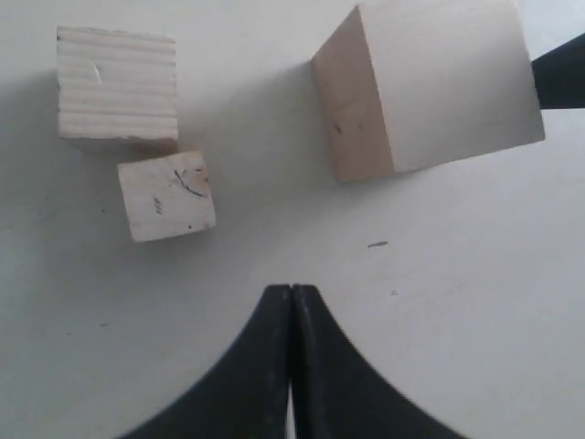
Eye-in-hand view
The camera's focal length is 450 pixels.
A curtain drawn sideways across the camera's view hides the large pale wood cube at column 425, row 81 sooner than the small cube at column 165, row 191. Was it drawn from the left or right?
[A] right [B] left
Answer: A
To crop away whatever lies beyond the small cube at column 165, row 191, on the side opposite the large pale wood cube at column 425, row 81, which edge of the image would you trim, left or right?
[A] left [B] right
Answer: A
